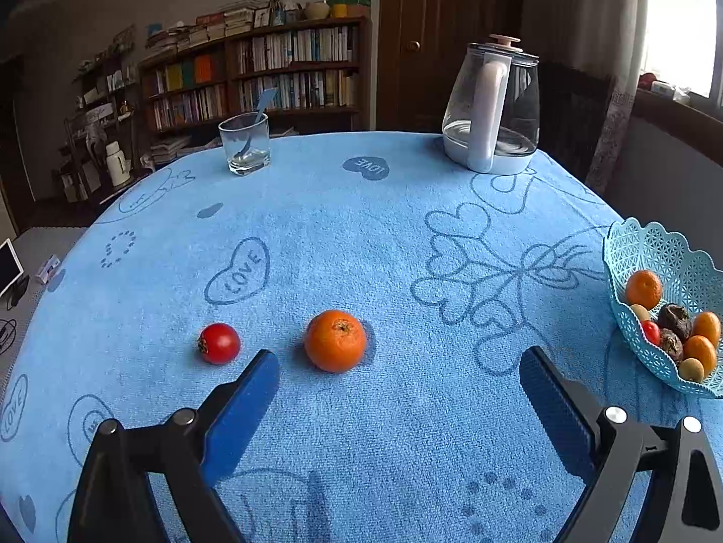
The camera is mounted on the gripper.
**Which way should the gripper drift, right or left, to steer clear of the light-blue lattice fruit basket near (x=624, y=248)?**
Left

**Would the light-blue lattice fruit basket near (x=624, y=248) appear on the right or left if this photo were shown unmirrored?**
Right

**Viewing this photo upside down, on which side of the white handle near (x=490, y=88) does the orange near (x=333, y=334) appear: right or left?**
Right

**If a cursor that belongs on the white handle near (x=490, y=88) sat on the red tomato near (x=219, y=343) instead, which way would it be off, right or left?**
Left

